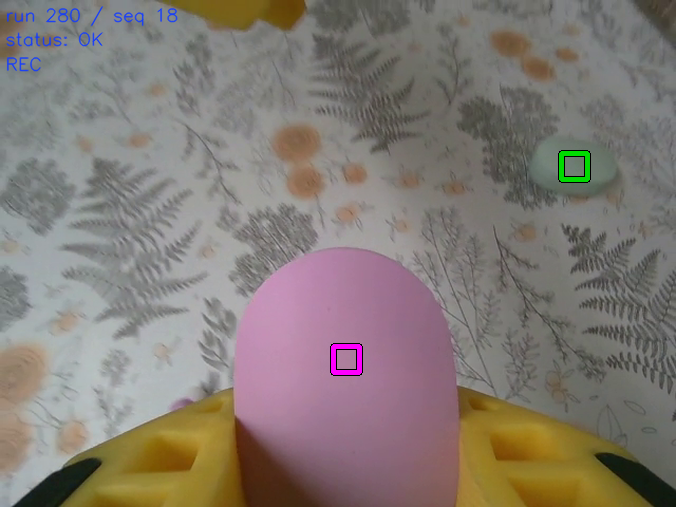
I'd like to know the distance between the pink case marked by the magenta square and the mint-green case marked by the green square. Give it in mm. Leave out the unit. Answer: 299
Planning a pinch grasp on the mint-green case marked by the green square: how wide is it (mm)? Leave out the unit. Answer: 60
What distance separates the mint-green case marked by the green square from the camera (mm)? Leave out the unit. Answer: 302
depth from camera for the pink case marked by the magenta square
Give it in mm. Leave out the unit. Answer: 71
